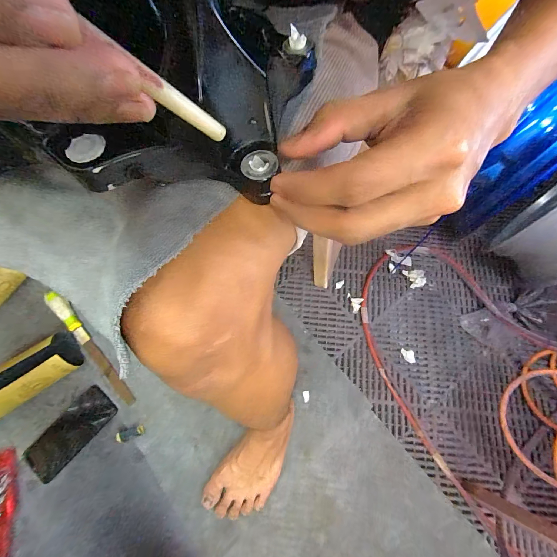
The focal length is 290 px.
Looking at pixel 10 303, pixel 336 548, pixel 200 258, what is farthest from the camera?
pixel 10 303

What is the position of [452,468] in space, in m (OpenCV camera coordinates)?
(0.325, 0.355, 0.543)

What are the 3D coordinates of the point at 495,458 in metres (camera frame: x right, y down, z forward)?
(0.414, 0.343, 0.554)

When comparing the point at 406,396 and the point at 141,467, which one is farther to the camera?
the point at 406,396

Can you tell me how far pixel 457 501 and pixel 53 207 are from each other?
753mm

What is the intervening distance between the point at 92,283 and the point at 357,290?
0.54m

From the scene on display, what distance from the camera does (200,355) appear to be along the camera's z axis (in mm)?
173

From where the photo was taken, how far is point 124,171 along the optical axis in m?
0.17

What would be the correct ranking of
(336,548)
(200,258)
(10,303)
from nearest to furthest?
(200,258) → (336,548) → (10,303)

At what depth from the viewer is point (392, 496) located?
528mm

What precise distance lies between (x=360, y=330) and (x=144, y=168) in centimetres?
57.1

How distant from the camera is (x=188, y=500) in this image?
0.52 meters

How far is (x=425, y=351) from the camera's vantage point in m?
0.63

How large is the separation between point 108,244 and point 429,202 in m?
0.25

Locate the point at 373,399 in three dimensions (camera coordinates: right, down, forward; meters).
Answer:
(0.193, 0.247, 0.589)

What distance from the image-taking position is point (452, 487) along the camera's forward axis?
532 millimetres

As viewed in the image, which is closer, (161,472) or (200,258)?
(200,258)

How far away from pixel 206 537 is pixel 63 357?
1.352ft

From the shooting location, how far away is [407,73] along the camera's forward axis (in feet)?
0.91

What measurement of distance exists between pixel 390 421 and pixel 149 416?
470mm

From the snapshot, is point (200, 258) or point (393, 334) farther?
point (393, 334)

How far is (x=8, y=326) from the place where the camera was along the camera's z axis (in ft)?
2.05

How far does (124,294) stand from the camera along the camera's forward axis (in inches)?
5.91
